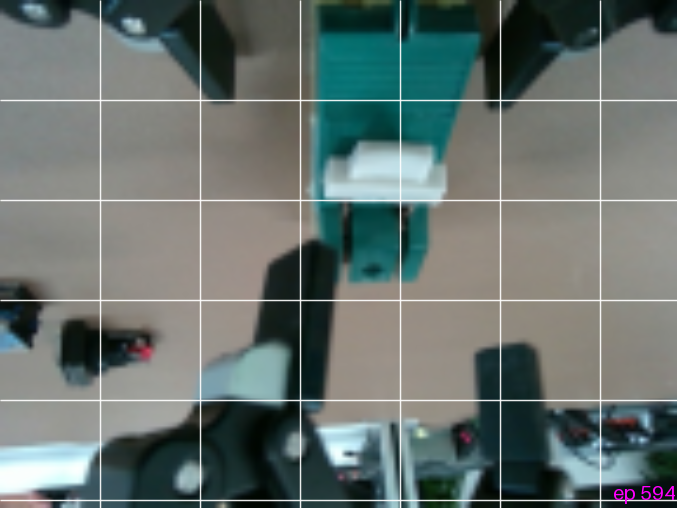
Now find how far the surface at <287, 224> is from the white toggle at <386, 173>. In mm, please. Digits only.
103
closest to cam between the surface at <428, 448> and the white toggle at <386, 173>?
white toggle at <386, 173>
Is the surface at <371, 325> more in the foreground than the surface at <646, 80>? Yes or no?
no
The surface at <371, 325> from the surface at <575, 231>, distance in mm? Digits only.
162
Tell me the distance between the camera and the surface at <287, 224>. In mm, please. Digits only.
224
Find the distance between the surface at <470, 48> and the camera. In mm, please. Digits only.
114
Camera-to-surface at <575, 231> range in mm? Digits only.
251
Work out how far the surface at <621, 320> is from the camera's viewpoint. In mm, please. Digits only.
378
